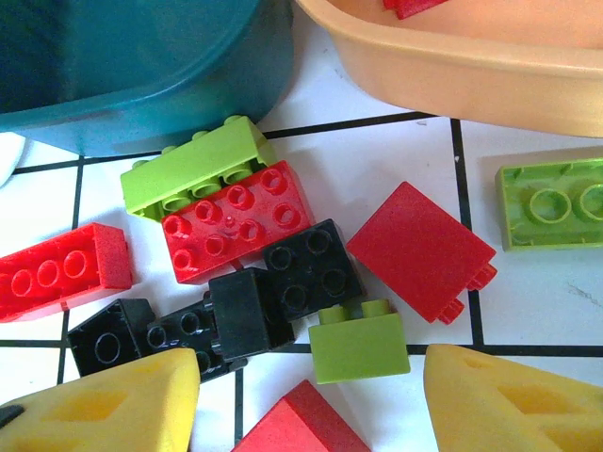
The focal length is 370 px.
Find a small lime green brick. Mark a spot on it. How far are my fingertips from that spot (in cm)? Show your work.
Where the fingertips would meet: at (309, 367), depth ≈ 9.3 cm
Small lime green brick: at (356, 348), depth ≈ 12.4 cm
Ahead = object depth − fingertip depth = 12.4 − 9.3 = 3.1 cm
Right of the fingertips ≈ 1.6 cm
Down from the fingertips ≈ 0.5 cm
Total distance = √(ahead² + right² + down²) = √(3.1² + 1.6² + 0.5²) = 3.5 cm
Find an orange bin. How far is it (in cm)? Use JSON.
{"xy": [515, 63], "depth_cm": 9.4}
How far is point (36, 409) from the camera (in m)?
0.063
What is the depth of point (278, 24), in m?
0.139
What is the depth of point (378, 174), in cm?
16.4
